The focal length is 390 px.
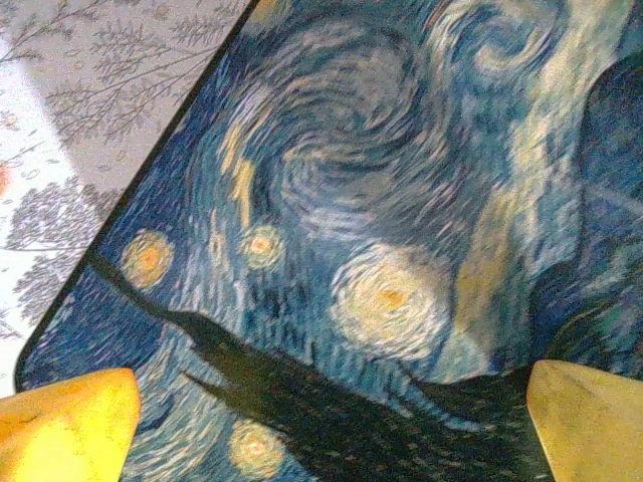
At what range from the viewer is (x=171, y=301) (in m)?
0.112

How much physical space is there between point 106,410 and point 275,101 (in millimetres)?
92

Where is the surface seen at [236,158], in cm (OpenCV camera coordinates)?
(-2.7, -2.5, 11.8)

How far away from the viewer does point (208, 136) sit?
0.398 ft

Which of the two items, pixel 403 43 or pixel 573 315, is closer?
pixel 573 315

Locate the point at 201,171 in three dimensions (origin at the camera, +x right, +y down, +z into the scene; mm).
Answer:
(-38, -22, 120)

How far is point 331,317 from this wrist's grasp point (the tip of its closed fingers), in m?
0.019

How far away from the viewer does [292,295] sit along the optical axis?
0.358 ft

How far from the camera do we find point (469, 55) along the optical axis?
11.0 centimetres

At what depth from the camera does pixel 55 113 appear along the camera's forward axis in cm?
24.2

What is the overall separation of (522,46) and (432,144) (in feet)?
0.123

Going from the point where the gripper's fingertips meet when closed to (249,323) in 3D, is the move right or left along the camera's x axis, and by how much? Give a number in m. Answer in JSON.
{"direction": "left", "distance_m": 0.023}

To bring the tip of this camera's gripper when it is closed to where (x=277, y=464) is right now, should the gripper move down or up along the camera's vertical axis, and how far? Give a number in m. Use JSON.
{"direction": "down", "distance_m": 0.026}

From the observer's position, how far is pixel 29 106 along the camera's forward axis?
0.247m

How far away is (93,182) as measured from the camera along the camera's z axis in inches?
8.99

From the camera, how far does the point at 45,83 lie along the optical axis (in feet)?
0.814

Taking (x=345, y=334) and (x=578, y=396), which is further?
(x=345, y=334)

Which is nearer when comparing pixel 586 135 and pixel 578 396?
pixel 578 396

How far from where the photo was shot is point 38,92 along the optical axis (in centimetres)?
24.8

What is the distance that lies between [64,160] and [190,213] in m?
0.170

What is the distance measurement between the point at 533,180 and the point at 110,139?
0.229 meters

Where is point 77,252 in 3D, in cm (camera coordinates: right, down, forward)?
(-14.1, 0.6, 22.2)

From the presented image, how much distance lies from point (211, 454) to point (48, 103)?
24.7 centimetres

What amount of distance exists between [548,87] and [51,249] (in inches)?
10.02

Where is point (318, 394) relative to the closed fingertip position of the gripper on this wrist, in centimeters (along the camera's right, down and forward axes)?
(-0.3, 0.7, 1.1)
